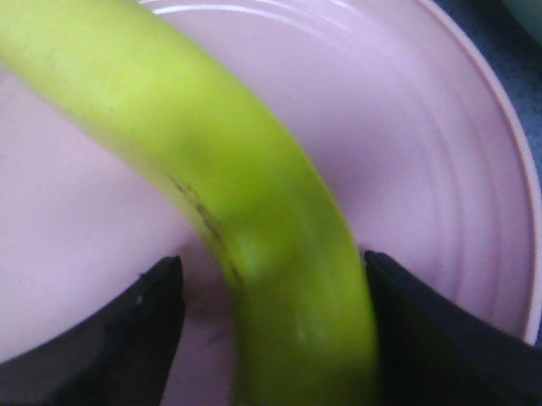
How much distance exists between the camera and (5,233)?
132mm

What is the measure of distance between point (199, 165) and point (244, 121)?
0.015 m

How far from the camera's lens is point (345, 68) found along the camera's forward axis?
153 mm

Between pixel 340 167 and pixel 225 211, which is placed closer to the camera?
pixel 225 211

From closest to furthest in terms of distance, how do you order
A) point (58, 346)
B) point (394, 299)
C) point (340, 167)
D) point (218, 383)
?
point (58, 346) → point (394, 299) → point (218, 383) → point (340, 167)

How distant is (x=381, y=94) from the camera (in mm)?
150

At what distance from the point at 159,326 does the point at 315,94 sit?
0.096 metres

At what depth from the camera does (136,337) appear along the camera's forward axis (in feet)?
0.254

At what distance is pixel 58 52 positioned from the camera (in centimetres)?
10.2

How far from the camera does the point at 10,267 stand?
128 mm

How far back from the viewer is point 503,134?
5.24 inches

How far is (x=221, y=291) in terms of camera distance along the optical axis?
0.130 m

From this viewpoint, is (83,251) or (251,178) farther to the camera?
(83,251)

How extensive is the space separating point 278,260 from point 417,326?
33 mm

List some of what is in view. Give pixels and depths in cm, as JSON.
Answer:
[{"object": "banana", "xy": [212, 169], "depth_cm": 10.0}]

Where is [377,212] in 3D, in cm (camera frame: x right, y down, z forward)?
(3.5, 0.9, 14.0)

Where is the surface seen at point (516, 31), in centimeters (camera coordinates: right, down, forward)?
(9.7, -6.1, 16.7)

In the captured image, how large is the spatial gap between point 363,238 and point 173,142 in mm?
71
